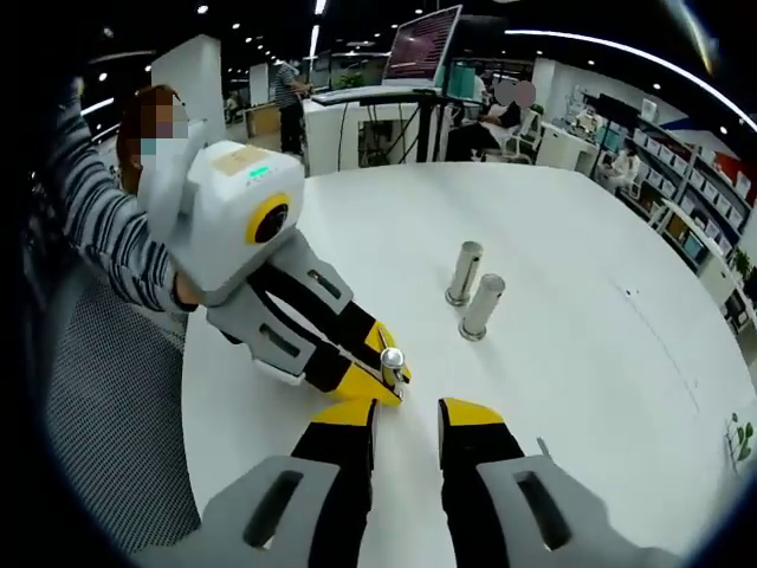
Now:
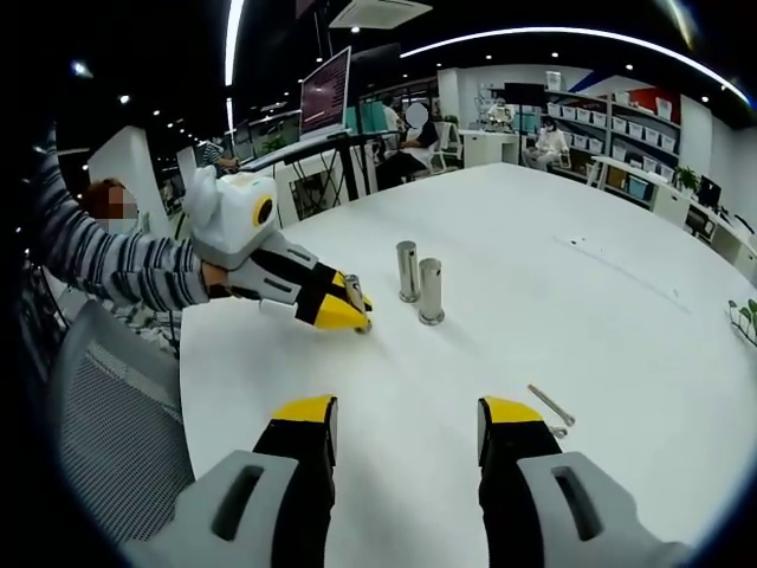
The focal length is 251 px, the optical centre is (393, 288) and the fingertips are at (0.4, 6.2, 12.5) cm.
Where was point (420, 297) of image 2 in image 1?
[466, 303]
